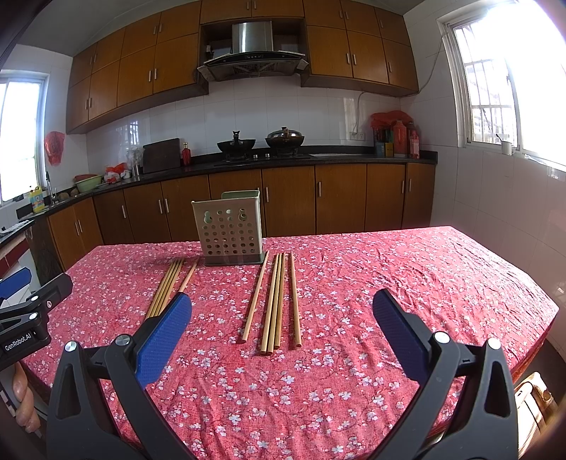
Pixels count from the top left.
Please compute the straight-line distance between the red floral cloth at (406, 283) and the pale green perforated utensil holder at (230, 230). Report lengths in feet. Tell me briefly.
Looks like 1.2 feet.
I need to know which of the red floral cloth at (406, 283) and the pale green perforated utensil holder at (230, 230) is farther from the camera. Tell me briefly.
The pale green perforated utensil holder is deeper.
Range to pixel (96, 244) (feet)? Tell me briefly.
Roughly 4.7 feet from the viewpoint.
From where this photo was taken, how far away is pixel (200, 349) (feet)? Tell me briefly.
I'd say 0.8 feet.
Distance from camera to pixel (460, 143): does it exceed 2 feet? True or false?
true
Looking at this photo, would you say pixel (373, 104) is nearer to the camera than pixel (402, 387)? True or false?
false
